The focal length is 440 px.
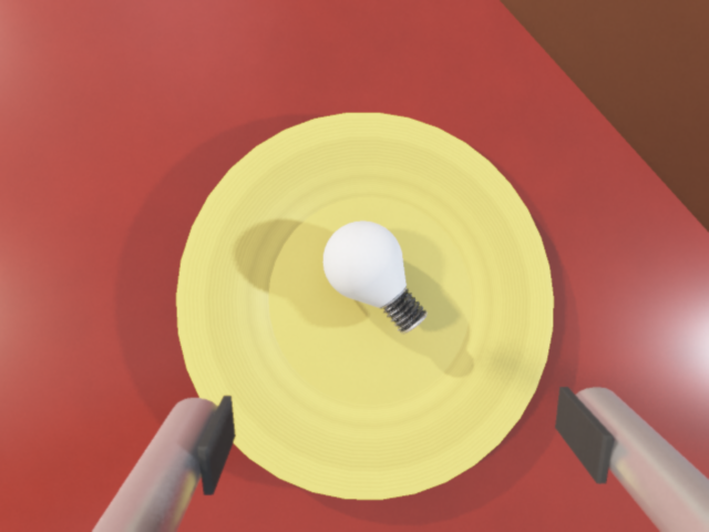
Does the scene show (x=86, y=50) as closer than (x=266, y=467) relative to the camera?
No

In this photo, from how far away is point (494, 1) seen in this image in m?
0.265

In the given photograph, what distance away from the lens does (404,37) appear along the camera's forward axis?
0.252m

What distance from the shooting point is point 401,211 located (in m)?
0.237

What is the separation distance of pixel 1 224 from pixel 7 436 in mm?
95

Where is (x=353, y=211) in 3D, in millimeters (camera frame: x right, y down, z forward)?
(0, -29, 232)

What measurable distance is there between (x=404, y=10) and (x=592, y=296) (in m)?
0.196

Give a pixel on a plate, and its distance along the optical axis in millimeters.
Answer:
(342, 355), 223 millimeters

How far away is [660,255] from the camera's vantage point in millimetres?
268

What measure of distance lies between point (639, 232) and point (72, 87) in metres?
0.320

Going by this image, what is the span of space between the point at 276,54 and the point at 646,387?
279mm

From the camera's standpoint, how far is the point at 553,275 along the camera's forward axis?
0.253m

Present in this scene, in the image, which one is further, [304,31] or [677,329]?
[677,329]

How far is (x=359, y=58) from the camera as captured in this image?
24.6cm

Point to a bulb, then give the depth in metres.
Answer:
(372, 272), 0.193 metres

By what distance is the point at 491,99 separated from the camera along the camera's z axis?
25.8 centimetres

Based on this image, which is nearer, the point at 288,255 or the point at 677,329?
the point at 288,255

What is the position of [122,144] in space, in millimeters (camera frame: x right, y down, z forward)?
(-114, -60, 219)

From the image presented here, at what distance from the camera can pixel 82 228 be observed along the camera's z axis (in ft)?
0.694
